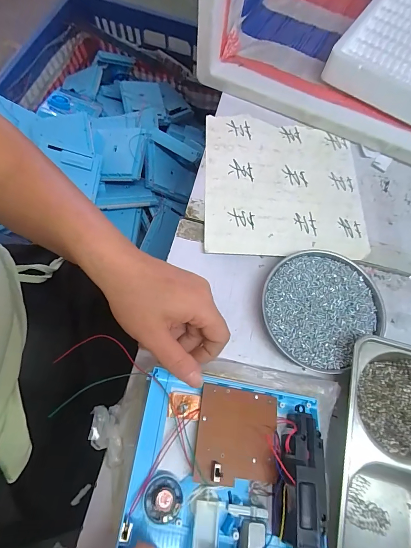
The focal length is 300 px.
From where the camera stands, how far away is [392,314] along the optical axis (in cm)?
35.8

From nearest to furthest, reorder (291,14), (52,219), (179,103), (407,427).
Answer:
(52,219)
(407,427)
(291,14)
(179,103)

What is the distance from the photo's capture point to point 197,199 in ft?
1.28

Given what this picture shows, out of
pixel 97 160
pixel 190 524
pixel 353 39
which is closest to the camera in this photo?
pixel 190 524

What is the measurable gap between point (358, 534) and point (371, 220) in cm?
34.2

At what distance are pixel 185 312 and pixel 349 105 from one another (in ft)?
1.31

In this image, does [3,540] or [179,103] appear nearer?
[3,540]

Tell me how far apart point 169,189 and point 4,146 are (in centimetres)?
49.0

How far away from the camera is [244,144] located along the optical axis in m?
0.42

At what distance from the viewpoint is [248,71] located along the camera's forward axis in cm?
45.1

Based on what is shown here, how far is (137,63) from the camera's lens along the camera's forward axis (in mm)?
1019

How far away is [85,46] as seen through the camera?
0.99 meters

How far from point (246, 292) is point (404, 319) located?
0.19 meters

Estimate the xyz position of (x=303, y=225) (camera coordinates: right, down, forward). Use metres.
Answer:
(0.127, -0.062, 0.387)

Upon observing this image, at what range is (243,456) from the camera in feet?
0.83

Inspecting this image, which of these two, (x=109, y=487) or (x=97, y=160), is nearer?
(x=109, y=487)

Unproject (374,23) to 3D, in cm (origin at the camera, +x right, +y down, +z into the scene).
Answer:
(25.4, -37.7, 45.3)

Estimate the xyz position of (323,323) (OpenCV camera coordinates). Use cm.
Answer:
(13.3, 5.6, 33.9)

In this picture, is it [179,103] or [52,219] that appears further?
[179,103]

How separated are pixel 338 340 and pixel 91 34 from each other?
115.9 cm

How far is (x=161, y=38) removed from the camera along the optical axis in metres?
0.93

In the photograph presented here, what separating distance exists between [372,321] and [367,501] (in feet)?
0.58

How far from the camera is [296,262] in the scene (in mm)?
354
